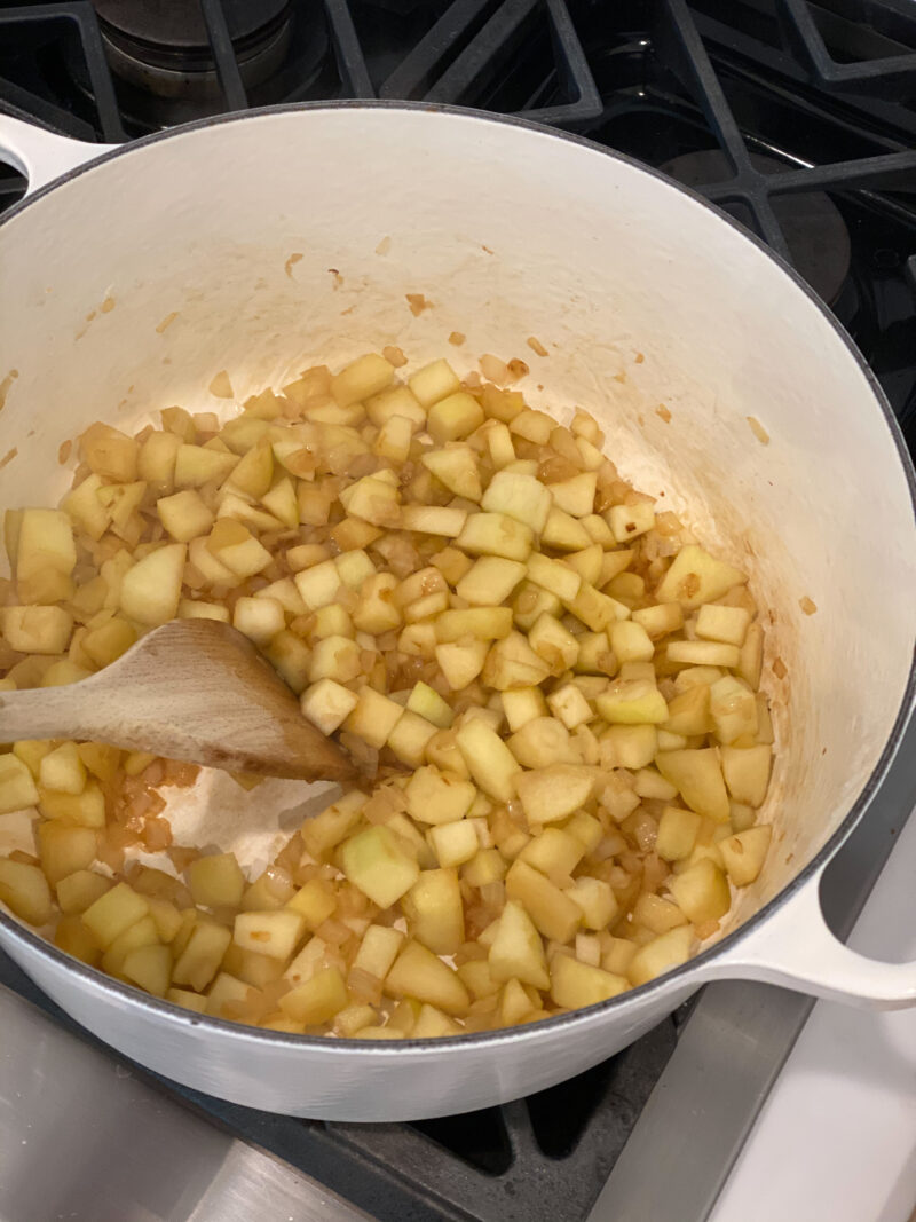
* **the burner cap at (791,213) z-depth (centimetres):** 59.2
